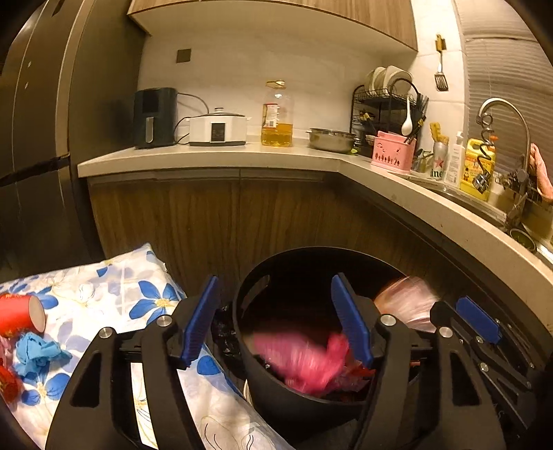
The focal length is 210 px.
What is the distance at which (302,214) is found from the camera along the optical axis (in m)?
0.782

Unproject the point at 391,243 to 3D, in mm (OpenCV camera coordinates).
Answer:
(290, 42, 478)

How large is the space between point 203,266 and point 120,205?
1.331ft

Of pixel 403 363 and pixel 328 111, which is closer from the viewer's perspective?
pixel 403 363

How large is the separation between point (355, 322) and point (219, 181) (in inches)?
26.07

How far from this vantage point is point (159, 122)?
0.791 m

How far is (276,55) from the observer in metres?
0.941

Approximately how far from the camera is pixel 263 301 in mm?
279

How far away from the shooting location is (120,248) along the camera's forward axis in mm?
700

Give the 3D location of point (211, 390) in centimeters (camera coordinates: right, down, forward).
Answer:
(-6.7, 17.2, 16.9)

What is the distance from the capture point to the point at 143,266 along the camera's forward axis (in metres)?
0.322

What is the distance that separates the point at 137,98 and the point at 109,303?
965 millimetres

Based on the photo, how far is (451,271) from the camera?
28.7 centimetres

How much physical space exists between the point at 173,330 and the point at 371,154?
4.081 ft

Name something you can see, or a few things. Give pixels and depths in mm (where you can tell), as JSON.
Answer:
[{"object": "black bin", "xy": [277, 391], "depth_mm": 129}, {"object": "red cup", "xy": [21, 318]}, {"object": "pink bag", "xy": [304, 360]}, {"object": "blue glove", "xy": [38, 350]}, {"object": "flowered cloth", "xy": [104, 294], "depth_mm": 241}]

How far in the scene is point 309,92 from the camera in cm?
106.9

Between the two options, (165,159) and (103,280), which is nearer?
(103,280)

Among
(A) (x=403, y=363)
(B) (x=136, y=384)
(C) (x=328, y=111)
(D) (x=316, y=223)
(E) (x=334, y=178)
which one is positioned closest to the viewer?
(A) (x=403, y=363)
